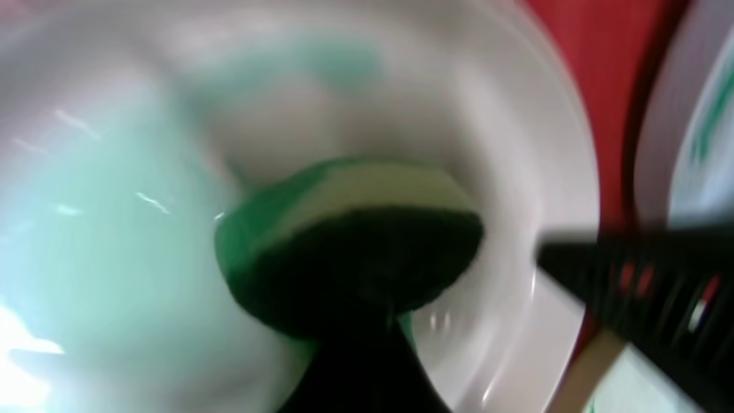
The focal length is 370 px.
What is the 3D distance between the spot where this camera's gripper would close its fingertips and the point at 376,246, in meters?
0.02

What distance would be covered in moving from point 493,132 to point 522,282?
63 millimetres

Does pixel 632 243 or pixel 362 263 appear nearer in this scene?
pixel 362 263

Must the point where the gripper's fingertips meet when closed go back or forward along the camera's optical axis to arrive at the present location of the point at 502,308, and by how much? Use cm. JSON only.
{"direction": "forward", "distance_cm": 4.9}

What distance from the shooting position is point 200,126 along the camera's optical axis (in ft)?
0.26

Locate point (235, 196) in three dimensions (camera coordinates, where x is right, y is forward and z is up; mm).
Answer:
(-31, 86, 3)

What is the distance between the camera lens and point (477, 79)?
0.376 ft

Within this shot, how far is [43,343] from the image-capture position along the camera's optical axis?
7.5cm

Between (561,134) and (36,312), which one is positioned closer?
(36,312)

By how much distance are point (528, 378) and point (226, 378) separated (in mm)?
141

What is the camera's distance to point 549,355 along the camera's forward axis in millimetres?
178

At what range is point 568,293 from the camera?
136 millimetres

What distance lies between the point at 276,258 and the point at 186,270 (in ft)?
0.07

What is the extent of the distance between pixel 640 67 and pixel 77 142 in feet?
0.63

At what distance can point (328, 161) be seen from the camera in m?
0.09

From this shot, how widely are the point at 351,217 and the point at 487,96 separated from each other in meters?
0.06

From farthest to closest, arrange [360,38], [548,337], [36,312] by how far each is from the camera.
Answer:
[548,337], [360,38], [36,312]

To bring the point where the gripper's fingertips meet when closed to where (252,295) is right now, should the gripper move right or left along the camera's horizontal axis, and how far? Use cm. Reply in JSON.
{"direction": "left", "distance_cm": 2.7}

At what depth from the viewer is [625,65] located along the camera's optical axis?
0.15 m

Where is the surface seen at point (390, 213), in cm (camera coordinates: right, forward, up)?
(0.6, 9.8, -0.2)

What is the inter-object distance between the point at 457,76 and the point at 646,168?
116mm

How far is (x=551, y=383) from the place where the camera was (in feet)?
0.62

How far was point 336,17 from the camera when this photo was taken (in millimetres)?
89

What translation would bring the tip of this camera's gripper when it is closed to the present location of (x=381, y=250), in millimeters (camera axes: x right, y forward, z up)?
(4, 1, 23)

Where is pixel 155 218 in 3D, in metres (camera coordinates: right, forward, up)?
(-0.045, 0.079, -0.002)

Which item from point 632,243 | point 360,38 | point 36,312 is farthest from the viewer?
point 632,243
